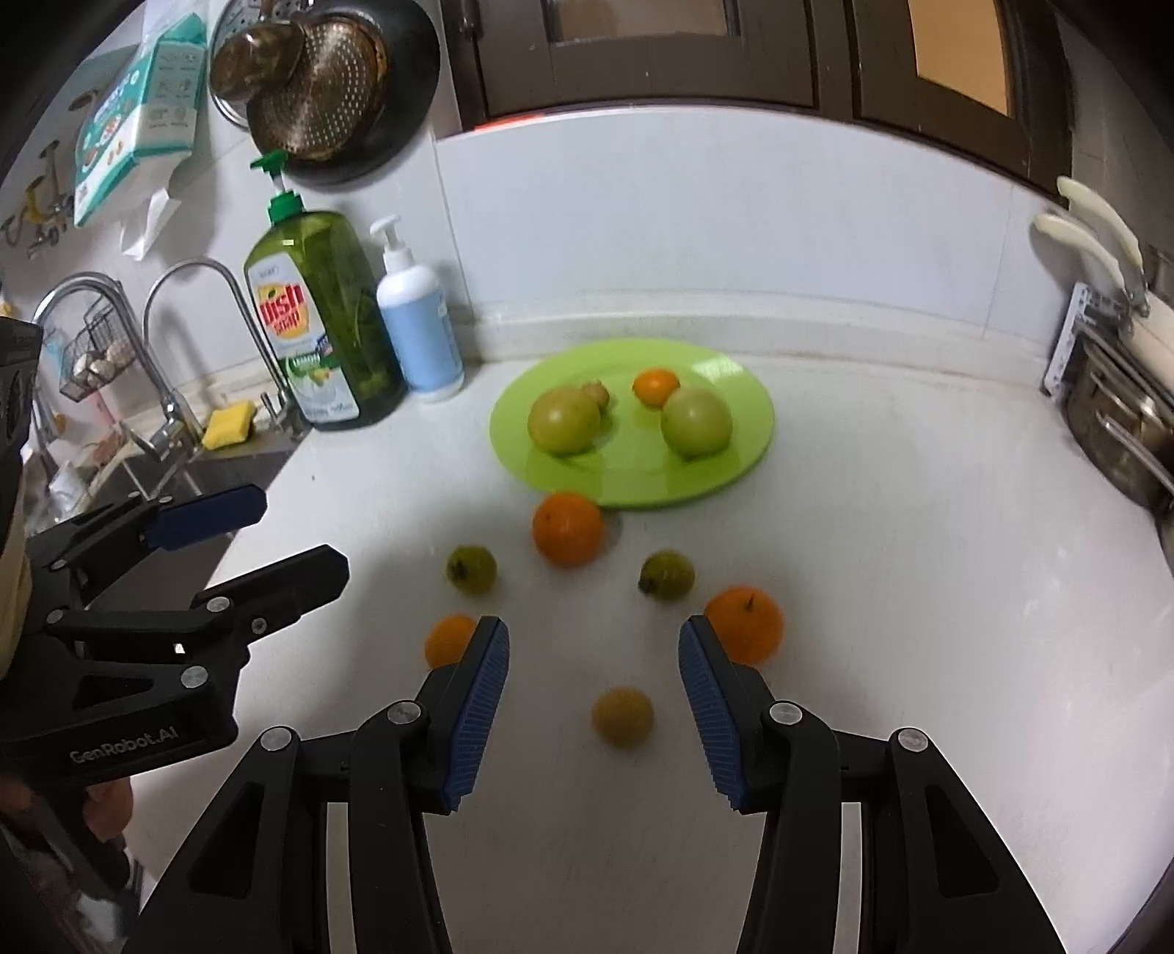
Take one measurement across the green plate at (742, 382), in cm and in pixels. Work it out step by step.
Real size: about 21.9 cm
Edges: (488, 423), (775, 423)
Size in the image = 775 - 488 = 287 px
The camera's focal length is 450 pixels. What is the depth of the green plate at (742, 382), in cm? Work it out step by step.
Distance = focal length * real size / size in the image = 450 * 21.9 / 287 = 34.3 cm
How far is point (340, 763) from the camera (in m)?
0.06
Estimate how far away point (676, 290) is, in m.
0.40
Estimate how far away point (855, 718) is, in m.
0.18
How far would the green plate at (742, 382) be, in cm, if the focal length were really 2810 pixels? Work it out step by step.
Distance = focal length * real size / size in the image = 2810 * 21.9 / 287 = 214.4 cm
